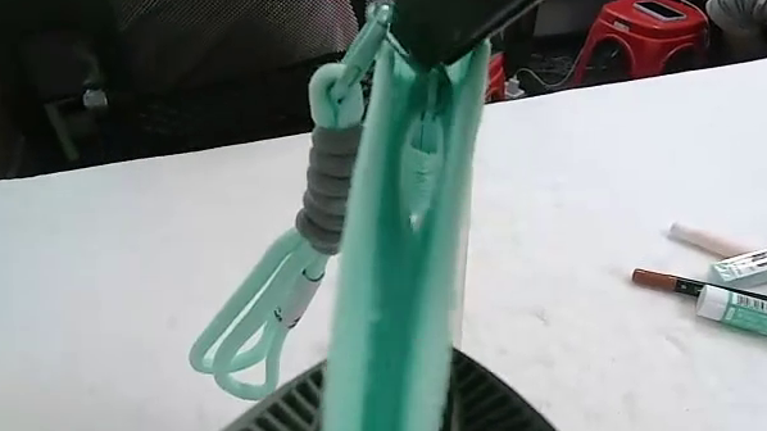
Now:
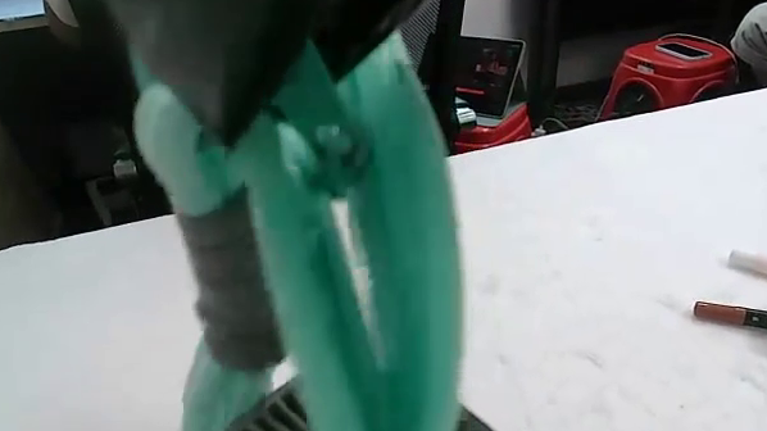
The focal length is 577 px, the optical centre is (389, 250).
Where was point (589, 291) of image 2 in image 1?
[544, 255]
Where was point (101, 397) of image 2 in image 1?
[98, 332]
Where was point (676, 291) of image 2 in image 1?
[619, 260]
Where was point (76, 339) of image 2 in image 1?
[69, 277]
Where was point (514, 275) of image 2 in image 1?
[479, 236]
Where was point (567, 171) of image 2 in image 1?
[535, 137]
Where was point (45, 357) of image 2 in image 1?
[41, 293]
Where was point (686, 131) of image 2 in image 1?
[648, 104]
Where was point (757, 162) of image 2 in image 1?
[707, 139]
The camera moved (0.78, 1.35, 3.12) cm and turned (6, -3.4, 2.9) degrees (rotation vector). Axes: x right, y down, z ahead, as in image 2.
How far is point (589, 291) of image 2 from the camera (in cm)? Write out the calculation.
Same point in image 1: (544, 255)
Lens distortion: small
Without the rotation = (544, 255) rotated by (-6, 3.4, -2.9) degrees = (584, 307)
Parallax in y = 307 − 291 = 16 px
Pixels from centre = 307 − 250 = 57 px
Depth = (focal length × move down − pixels from centre × move ahead) ÷ parallax = (577 × 1.35 − 57 × 3.12) ÷ 16 = (778.95 − 177.84) ÷ 16 = 601.11 ÷ 16 = 37.6 cm
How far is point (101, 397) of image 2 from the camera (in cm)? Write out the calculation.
Same point in image 1: (98, 332)
Lens distortion: small
Without the rotation = (98, 332) rotated by (-6, 3.4, -2.9) degrees = (140, 405)
Parallax in x = 140 − 101 = 39 px
Pixels from centre = 140 − 389 = -249 px
Depth = (focal length × move right − pixels from centre × move ahead) ÷ parallax = (577 × 0.78 − (-249) × 3.12) ÷ 39 = (450.06 − (-776.88)) ÷ 39 = 1226.94 ÷ 39 = 31.5 cm
